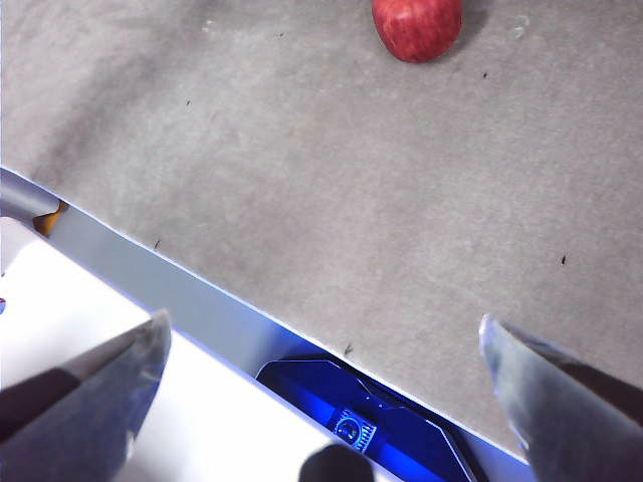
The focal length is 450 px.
hand-cam up/down offset from the gripper's centerline to the apple - 9.9 cm up
the apple L/R of the jaws - right
TCP to the apple along tool axis - 27.3 cm
